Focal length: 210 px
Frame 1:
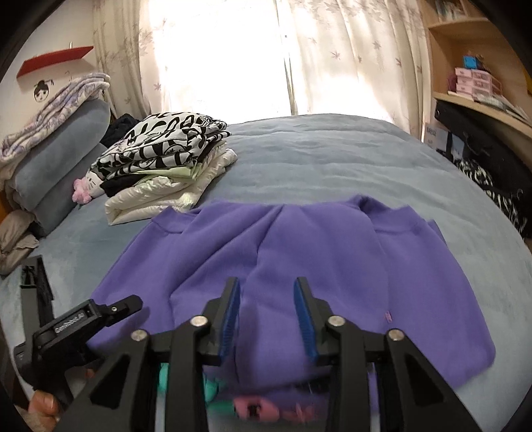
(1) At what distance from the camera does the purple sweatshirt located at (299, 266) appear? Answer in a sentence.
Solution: Looking through the camera, the purple sweatshirt located at (299, 266) is about 8.1 inches away.
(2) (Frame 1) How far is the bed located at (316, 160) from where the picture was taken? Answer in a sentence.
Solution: The bed located at (316, 160) appears at a camera distance of 20.7 inches.
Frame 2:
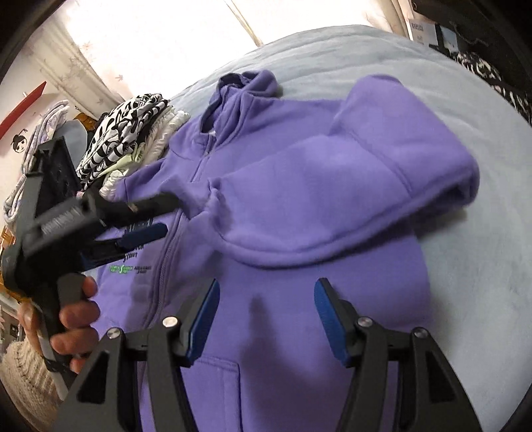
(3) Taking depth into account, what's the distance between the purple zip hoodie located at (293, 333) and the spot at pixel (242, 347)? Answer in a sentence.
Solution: The real-world distance between the purple zip hoodie located at (293, 333) and the spot at pixel (242, 347) is approximately 1.6 inches.
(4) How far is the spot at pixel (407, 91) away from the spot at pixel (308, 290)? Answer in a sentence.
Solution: The spot at pixel (308, 290) lies at a distance from the spot at pixel (407, 91) of about 7.0 inches.
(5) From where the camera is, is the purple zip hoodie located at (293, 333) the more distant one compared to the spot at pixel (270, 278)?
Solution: No
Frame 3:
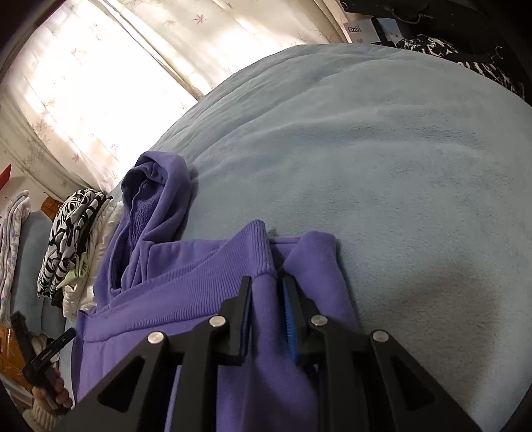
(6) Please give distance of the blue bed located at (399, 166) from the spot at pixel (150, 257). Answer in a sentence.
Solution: The segment joining the blue bed located at (399, 166) and the spot at pixel (150, 257) has a length of 9.1 inches.
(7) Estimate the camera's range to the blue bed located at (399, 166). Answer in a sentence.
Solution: The distance from the camera to the blue bed located at (399, 166) is 4.5 inches.
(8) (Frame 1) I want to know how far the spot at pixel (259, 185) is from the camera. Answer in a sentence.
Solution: The distance from the camera to the spot at pixel (259, 185) is 17.7 inches.
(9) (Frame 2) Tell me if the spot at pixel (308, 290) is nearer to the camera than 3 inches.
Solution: No
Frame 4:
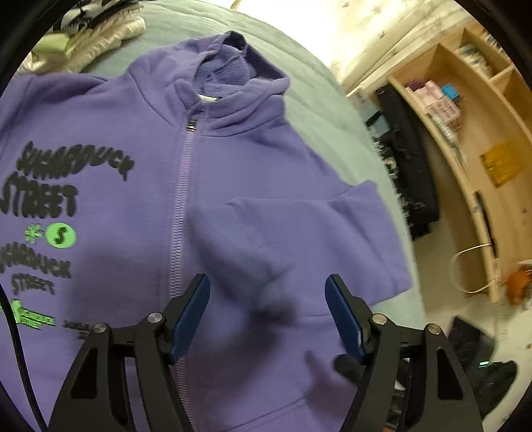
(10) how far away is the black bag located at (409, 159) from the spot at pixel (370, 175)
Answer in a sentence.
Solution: The estimated distance from the black bag located at (409, 159) to the spot at pixel (370, 175) is 19.9 inches.
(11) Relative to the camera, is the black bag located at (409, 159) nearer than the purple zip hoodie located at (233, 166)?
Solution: No
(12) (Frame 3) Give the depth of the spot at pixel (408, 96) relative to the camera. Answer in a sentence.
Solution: Looking through the camera, the spot at pixel (408, 96) is about 5.4 inches away.
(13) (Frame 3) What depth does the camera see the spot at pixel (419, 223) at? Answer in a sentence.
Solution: Looking through the camera, the spot at pixel (419, 223) is about 3.6 inches away.
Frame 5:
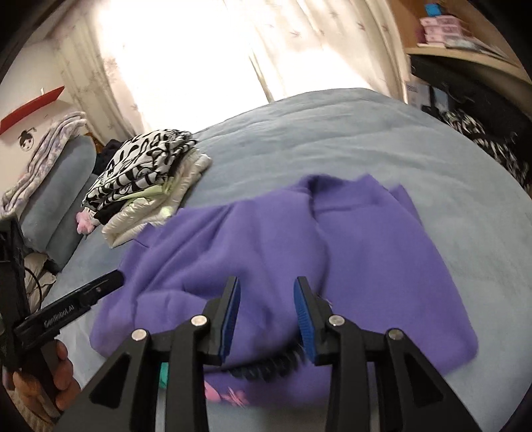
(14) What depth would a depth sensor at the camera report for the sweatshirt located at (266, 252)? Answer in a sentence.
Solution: Along the camera's viewing axis, the sweatshirt located at (266, 252) is 8.2 inches out.
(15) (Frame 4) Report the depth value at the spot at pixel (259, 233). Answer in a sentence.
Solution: As far as I can tell, the spot at pixel (259, 233) is 7.4 inches from the camera.
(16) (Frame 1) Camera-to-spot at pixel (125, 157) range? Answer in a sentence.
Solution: As far as I can tell, the spot at pixel (125, 157) is 13.6 inches from the camera.
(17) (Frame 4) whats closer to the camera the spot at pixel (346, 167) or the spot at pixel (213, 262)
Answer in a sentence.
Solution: Comparing the spot at pixel (346, 167) and the spot at pixel (213, 262), the smaller distance from the camera belongs to the spot at pixel (213, 262).
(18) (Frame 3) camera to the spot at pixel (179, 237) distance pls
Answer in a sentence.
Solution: Seen from the camera, the spot at pixel (179, 237) lies at a depth of 8.7 inches.
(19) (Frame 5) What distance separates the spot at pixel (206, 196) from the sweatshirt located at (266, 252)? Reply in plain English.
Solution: Straight-line distance, the spot at pixel (206, 196) to the sweatshirt located at (266, 252): 11.6 inches.
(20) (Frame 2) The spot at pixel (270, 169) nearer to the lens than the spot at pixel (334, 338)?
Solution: No
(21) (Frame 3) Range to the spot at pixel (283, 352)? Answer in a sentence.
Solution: The camera is separated from the spot at pixel (283, 352) by 3.2 inches.
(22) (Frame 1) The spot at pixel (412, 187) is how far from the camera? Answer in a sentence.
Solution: As far as I can tell, the spot at pixel (412, 187) is 14.7 inches from the camera.
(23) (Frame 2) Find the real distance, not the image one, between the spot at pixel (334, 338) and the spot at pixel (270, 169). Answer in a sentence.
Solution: From the spot at pixel (334, 338) to the spot at pixel (270, 169) it is 7.1 inches.
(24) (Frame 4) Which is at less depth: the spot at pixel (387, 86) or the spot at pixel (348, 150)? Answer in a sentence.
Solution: Of the spot at pixel (387, 86) and the spot at pixel (348, 150), the shallower in depth is the spot at pixel (348, 150).
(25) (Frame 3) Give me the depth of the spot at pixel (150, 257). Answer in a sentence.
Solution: Along the camera's viewing axis, the spot at pixel (150, 257) is 7.2 inches out.
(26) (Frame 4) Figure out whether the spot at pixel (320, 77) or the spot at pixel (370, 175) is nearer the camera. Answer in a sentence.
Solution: Of the spot at pixel (370, 175) and the spot at pixel (320, 77), nearest the camera position is the spot at pixel (370, 175).
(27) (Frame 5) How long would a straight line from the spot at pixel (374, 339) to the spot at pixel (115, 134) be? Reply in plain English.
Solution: Straight-line distance, the spot at pixel (374, 339) to the spot at pixel (115, 134): 70.1 inches.
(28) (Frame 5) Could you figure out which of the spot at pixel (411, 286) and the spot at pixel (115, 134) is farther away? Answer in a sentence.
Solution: Between the spot at pixel (411, 286) and the spot at pixel (115, 134), the object deeper in the scene is the spot at pixel (115, 134).
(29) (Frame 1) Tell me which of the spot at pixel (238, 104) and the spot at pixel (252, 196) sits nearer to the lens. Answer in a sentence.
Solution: Comparing the spot at pixel (238, 104) and the spot at pixel (252, 196), the smaller distance from the camera belongs to the spot at pixel (252, 196).
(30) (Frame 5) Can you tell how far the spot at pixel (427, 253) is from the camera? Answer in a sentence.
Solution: The spot at pixel (427, 253) appears at a camera distance of 6.6 inches.
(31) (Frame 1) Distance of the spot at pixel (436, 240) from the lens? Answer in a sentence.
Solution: In camera coordinates, the spot at pixel (436, 240) has a depth of 8.8 inches.
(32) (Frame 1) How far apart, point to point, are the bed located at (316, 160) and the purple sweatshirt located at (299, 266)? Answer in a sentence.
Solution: The Euclidean distance from the bed located at (316, 160) to the purple sweatshirt located at (299, 266) measures 15.5 inches.
